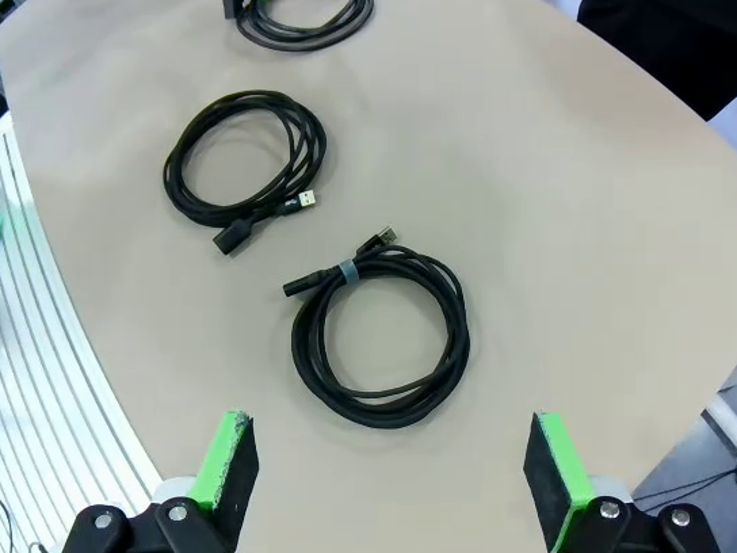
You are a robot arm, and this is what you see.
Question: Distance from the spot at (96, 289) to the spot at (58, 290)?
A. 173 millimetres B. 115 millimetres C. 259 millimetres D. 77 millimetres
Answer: C

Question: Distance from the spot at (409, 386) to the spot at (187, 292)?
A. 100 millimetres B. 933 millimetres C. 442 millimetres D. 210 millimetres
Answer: D

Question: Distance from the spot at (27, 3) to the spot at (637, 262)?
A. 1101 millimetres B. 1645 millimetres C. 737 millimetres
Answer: A

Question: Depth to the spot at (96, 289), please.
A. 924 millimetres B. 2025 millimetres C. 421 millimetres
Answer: C

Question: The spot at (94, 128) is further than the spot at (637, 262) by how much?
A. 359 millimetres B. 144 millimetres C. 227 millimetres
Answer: B

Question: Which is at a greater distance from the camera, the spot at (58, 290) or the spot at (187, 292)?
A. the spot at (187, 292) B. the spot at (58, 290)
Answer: B

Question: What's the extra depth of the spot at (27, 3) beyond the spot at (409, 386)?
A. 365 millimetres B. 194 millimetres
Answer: A

